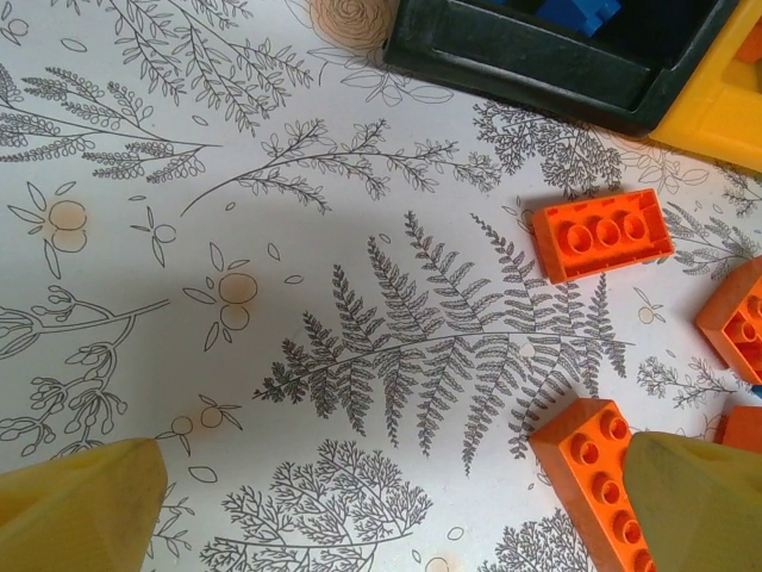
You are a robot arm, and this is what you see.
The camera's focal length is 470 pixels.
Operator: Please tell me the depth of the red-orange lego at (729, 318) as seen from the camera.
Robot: 20.4 centimetres
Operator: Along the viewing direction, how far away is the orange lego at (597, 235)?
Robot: 19.8 centimetres
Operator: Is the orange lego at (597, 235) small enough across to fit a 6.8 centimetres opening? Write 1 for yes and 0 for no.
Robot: 1
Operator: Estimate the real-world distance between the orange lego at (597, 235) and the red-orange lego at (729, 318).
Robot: 7.2 centimetres
